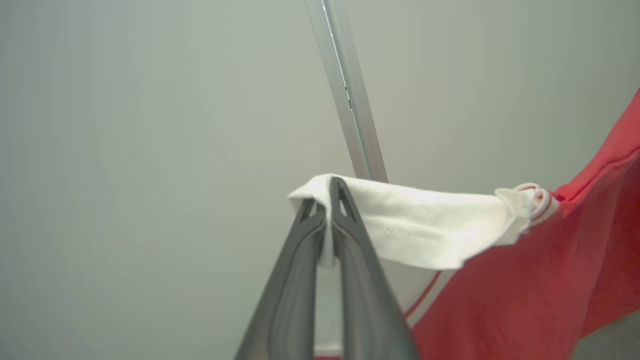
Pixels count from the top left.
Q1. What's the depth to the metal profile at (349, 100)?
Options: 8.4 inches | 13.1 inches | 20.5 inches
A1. 20.5 inches

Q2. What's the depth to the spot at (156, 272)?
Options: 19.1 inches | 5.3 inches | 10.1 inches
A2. 19.1 inches

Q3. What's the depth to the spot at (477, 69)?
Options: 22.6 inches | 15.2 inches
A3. 22.6 inches

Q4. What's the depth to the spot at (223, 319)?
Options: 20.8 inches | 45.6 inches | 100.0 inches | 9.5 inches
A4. 20.8 inches

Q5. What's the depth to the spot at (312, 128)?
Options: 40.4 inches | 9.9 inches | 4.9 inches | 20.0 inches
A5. 20.0 inches

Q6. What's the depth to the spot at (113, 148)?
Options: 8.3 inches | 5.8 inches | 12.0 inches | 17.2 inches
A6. 17.2 inches

